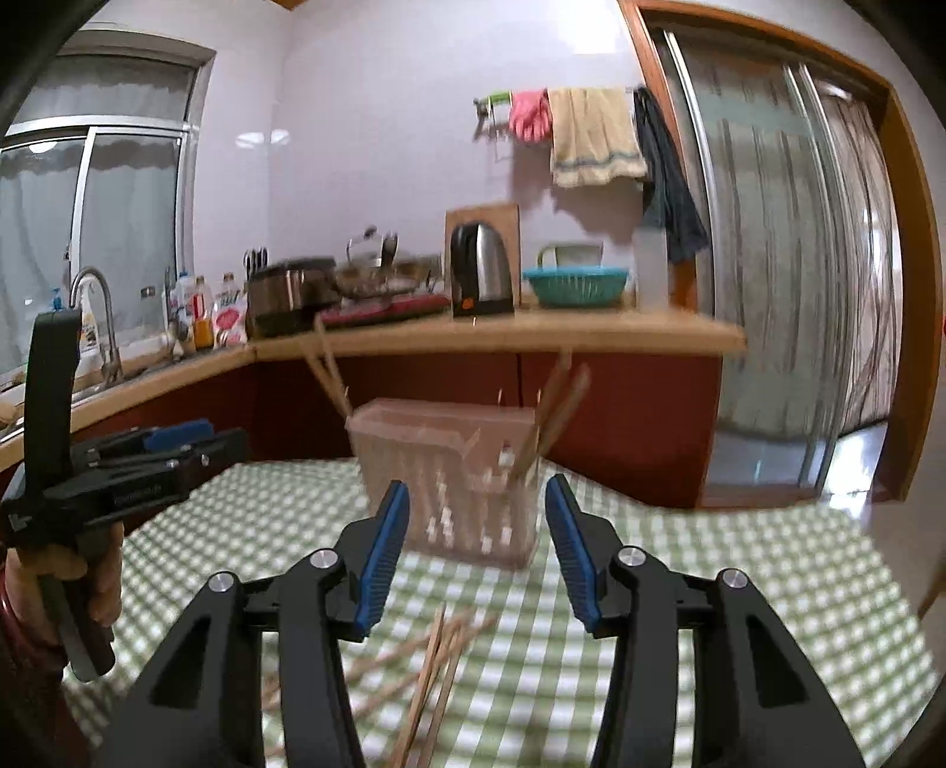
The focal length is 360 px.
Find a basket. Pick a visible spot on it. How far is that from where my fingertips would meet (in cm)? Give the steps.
Where the fingertips would meet: at (478, 498), depth ≈ 12.9 cm
Basket: at (451, 454), depth ≈ 29.5 cm
Ahead = object depth − fingertip depth = 29.5 − 12.9 = 16.6 cm
Right of the fingertips ≈ -2.1 cm
Down from the fingertips ≈ 0.9 cm
Straight-line distance = √(ahead² + right² + down²) = √(16.6² + (-2.1)² + 0.9²) = 16.8 cm
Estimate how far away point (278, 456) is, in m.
0.950
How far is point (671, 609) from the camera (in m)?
0.058
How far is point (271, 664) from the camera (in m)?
0.206
